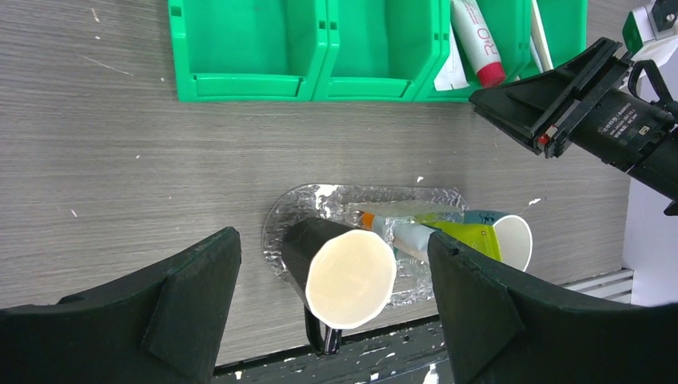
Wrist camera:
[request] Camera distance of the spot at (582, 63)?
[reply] Roughly 30.8 centimetres.
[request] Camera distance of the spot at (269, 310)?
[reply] Roughly 37.8 centimetres.
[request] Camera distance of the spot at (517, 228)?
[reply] Roughly 38.5 centimetres.
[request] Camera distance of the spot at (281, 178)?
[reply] Roughly 36.8 centimetres.
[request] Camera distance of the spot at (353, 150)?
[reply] Roughly 40.1 centimetres.
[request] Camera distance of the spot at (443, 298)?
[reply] Roughly 12.7 centimetres.
